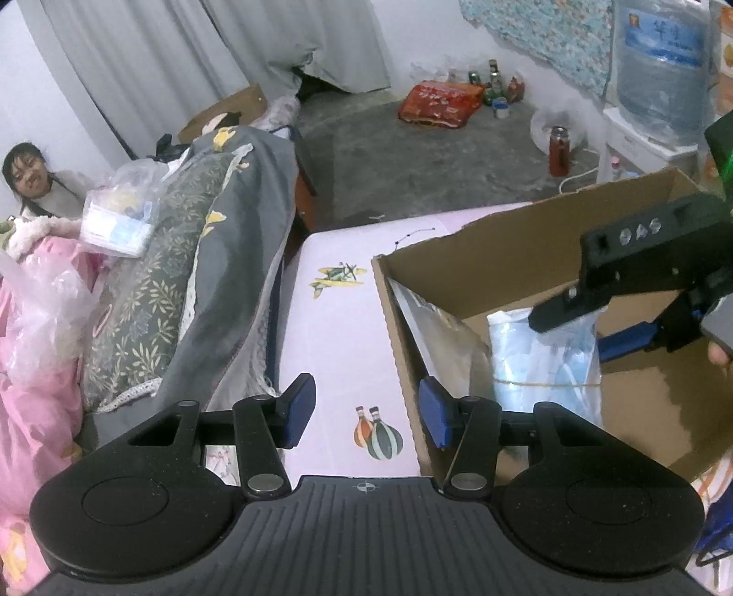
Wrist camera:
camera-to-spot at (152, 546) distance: 0.039 metres.
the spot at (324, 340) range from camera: 0.345 metres.
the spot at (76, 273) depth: 0.351 metres.
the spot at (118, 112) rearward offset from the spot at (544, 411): 1.565 metres.
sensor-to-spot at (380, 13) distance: 1.391 metres.
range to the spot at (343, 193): 1.371 metres.
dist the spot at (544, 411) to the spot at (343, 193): 1.383 metres.
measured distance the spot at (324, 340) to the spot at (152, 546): 0.306 metres.
